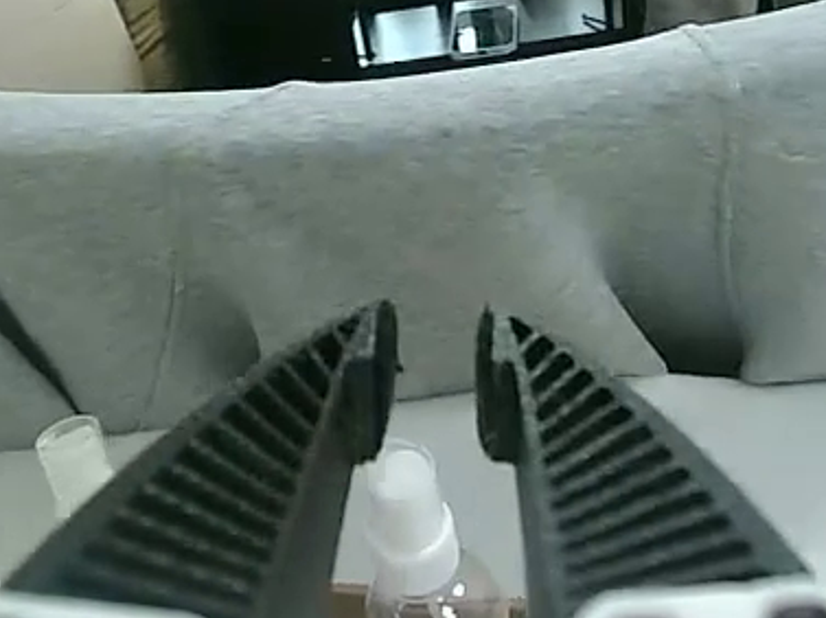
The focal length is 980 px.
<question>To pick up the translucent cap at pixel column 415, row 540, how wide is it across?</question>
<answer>2.1 cm</answer>
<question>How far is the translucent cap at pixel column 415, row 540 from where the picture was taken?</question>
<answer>25.7 cm</answer>
